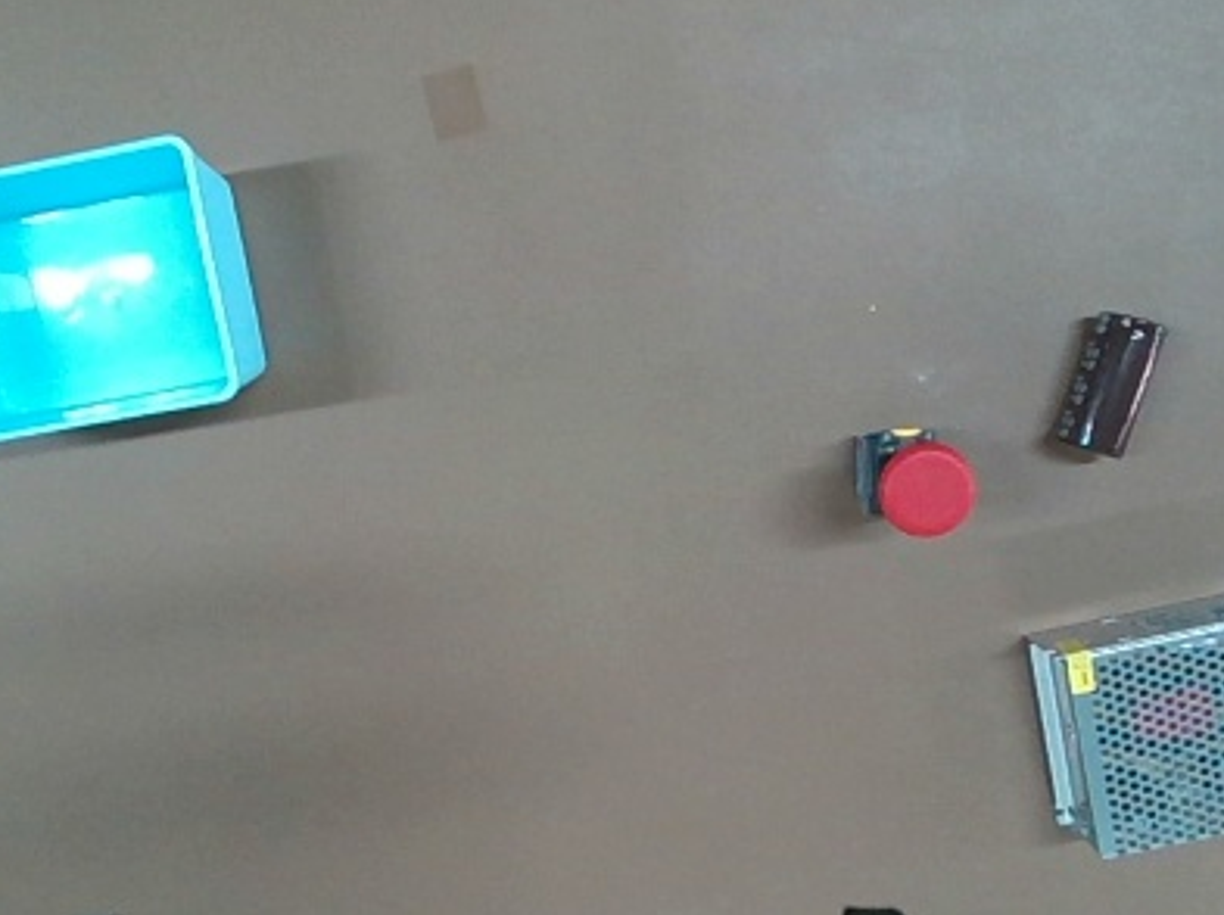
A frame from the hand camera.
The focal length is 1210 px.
Q: Ignore everything else; how wide is the red button (centimetres)? No need to be exact.
A: 4
Q: Seen from the camera, which is farther off, the red button or the blue bin?
A: blue bin
